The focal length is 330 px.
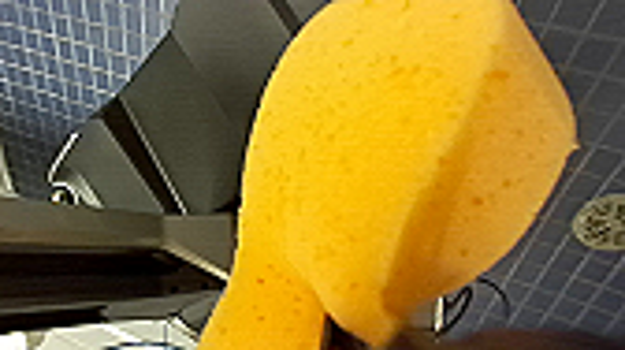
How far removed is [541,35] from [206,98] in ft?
1.686

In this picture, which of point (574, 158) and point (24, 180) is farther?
point (24, 180)

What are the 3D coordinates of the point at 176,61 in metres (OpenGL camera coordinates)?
(-0.174, 0.160, -0.446)

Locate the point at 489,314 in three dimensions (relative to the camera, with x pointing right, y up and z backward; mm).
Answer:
(436, -321, -758)

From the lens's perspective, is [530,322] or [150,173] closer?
[150,173]

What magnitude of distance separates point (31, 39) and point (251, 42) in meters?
0.809

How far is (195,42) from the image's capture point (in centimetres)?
37.5

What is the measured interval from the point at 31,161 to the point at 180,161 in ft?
2.828

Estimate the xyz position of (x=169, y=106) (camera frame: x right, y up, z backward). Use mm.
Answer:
(-195, 104, -472)

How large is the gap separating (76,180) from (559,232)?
2.945 feet

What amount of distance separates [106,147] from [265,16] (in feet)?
1.094

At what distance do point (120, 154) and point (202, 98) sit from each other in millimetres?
164

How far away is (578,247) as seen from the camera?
0.636 meters

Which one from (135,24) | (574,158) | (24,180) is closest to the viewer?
(574,158)

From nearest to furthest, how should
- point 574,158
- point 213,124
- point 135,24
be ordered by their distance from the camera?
point 213,124 → point 574,158 → point 135,24

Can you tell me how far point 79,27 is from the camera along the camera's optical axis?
756mm

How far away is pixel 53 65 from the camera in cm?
82.9

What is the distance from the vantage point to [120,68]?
2.530 ft

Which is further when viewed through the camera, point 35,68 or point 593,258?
point 35,68

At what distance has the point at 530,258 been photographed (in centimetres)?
67.3

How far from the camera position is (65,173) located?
1.808ft

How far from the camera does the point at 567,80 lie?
1.693 ft

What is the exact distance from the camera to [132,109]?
1.669ft
